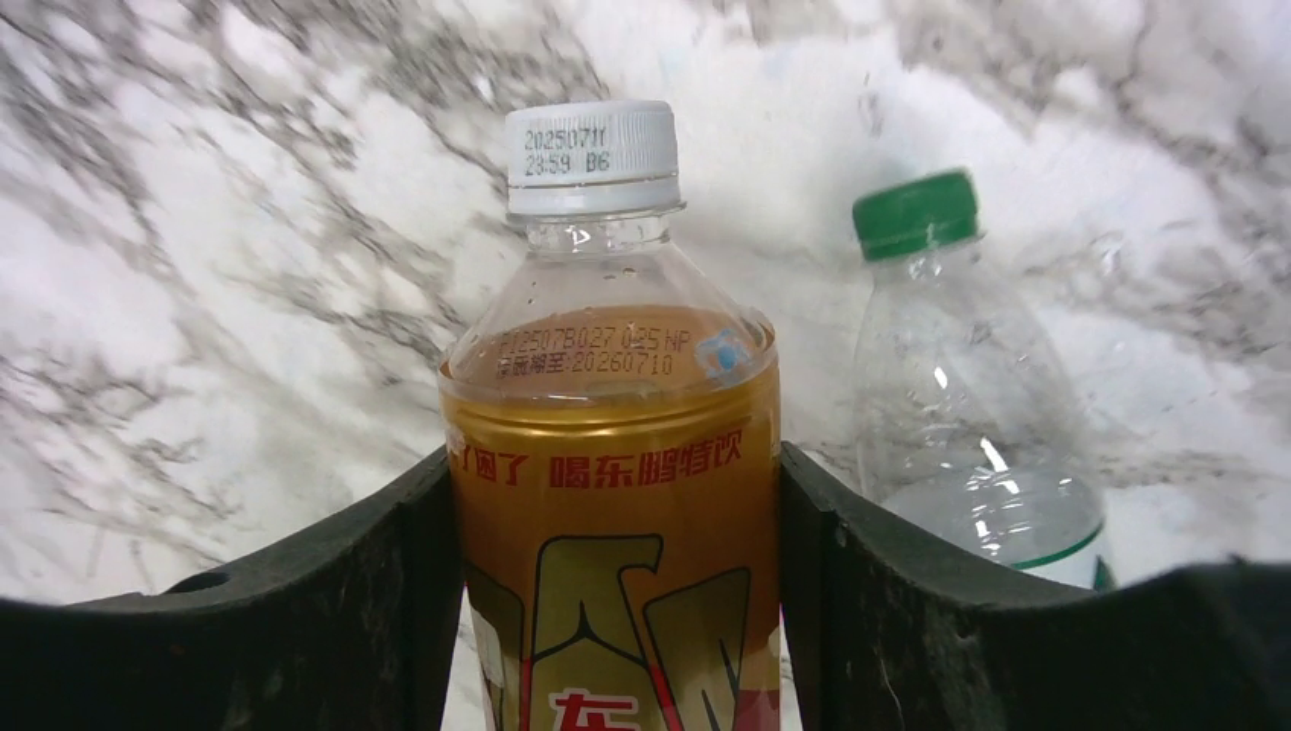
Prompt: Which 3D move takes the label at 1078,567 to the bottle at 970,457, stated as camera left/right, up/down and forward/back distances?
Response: 0.0 inches left, then 0.8 inches up, then 2.3 inches forward

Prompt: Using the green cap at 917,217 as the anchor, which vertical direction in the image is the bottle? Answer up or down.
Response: Down

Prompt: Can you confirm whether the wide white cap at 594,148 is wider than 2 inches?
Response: No

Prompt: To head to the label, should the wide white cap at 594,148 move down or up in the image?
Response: Down

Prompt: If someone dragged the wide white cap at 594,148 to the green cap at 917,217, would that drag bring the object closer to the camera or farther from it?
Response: Farther

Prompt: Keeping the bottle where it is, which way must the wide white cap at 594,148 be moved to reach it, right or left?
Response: Right

